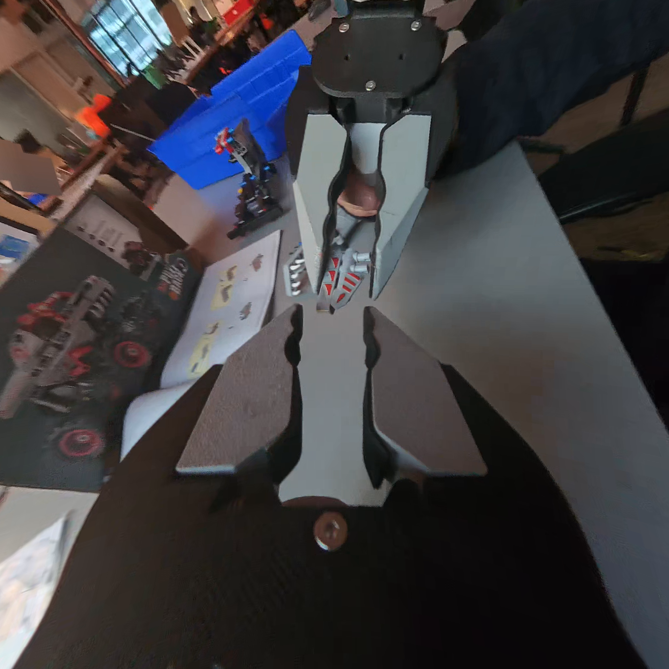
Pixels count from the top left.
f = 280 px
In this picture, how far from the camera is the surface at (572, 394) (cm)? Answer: 13.6 cm
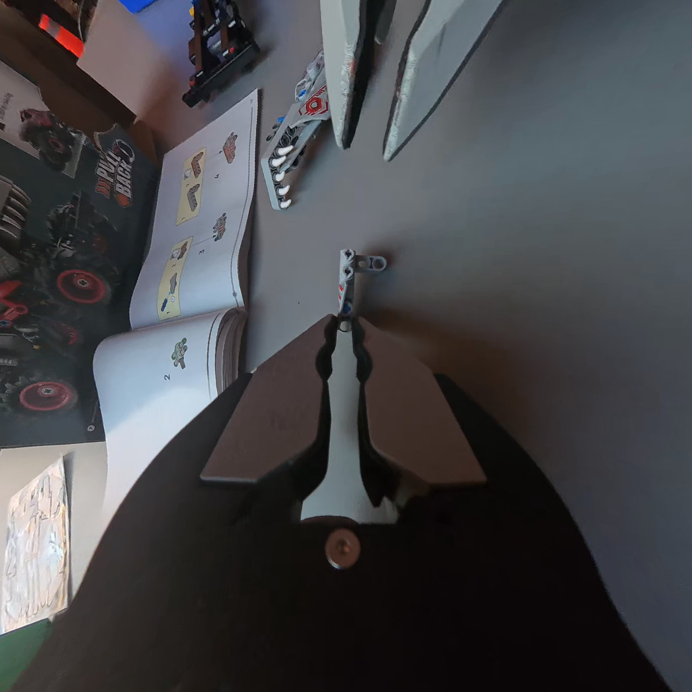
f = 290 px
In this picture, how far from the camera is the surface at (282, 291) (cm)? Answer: 18.5 cm
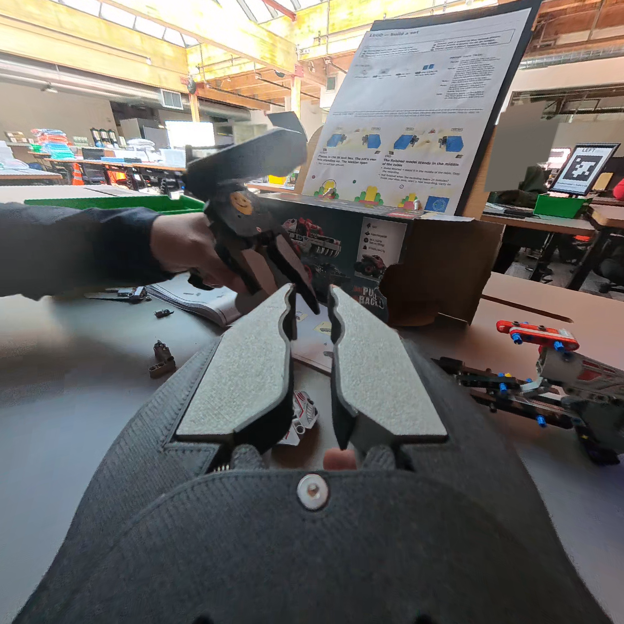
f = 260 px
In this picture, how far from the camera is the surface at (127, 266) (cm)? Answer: 28.2 cm
